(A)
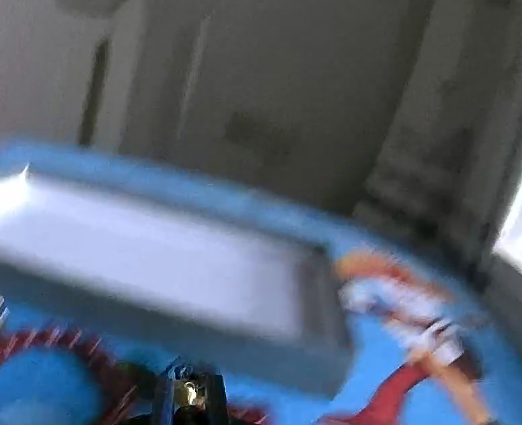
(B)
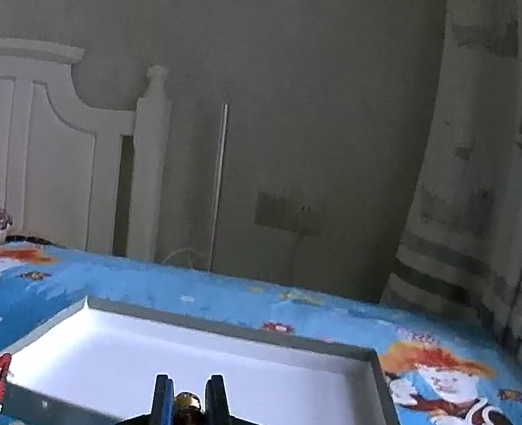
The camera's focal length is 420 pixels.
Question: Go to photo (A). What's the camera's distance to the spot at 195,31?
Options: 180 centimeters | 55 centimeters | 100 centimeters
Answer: 100 centimeters

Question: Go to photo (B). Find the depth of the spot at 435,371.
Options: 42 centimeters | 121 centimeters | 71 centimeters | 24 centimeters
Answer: 42 centimeters

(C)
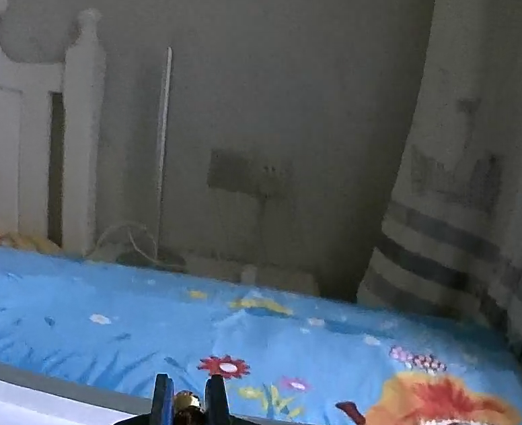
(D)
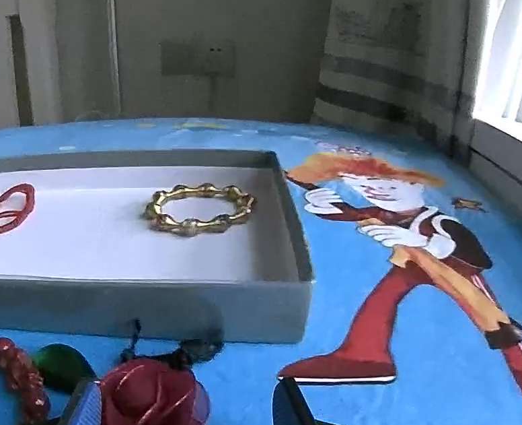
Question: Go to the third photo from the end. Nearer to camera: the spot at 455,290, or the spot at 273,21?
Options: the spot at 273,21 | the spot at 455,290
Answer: the spot at 455,290

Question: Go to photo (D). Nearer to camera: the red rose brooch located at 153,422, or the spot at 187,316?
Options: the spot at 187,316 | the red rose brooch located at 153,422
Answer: the red rose brooch located at 153,422

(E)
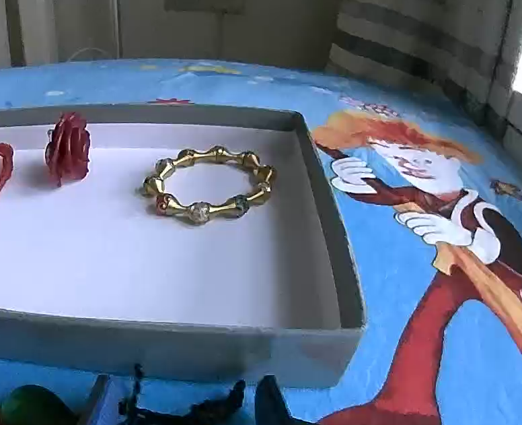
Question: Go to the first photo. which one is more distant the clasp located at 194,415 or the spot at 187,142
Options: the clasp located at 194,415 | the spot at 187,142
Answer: the spot at 187,142

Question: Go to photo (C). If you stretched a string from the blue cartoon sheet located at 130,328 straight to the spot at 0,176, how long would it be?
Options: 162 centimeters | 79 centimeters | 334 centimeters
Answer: 79 centimeters

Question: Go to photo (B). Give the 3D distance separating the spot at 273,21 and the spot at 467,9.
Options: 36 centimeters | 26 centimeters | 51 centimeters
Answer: 51 centimeters

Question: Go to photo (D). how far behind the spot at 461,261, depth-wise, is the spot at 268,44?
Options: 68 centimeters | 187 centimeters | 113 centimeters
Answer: 68 centimeters

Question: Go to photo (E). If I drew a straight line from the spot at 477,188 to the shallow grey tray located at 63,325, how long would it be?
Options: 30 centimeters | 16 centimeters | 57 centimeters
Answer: 30 centimeters

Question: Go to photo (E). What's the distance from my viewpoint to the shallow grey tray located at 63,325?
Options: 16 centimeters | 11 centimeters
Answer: 11 centimeters

